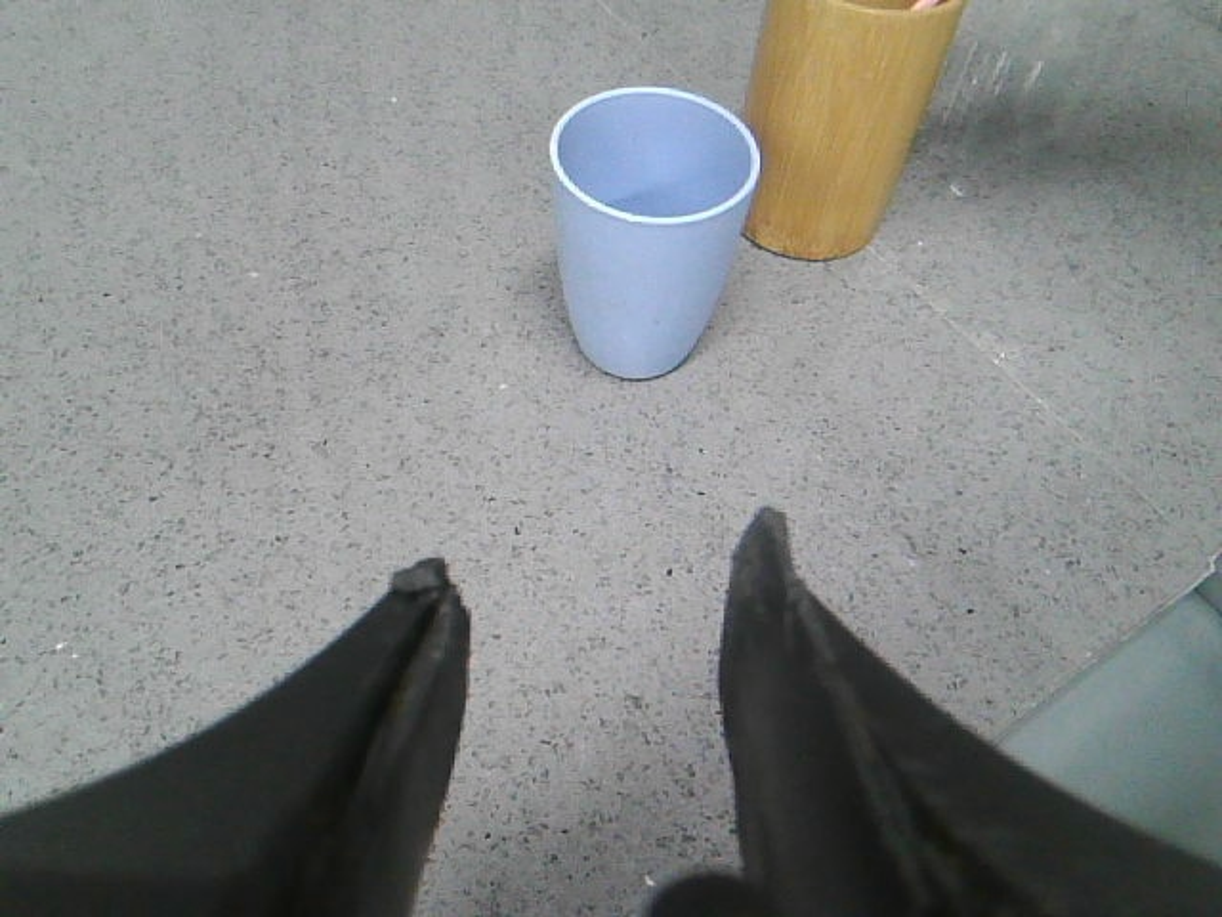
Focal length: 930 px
Horizontally speaking, is the bamboo cylinder at (846, 71) between the blue cup and the left edge of the image?
(A) yes
(B) no
=> B
If the bamboo cylinder at (846, 71) were mistakenly moved to exactly where the blue cup is, would it shift to the right or left?
(A) right
(B) left
=> B
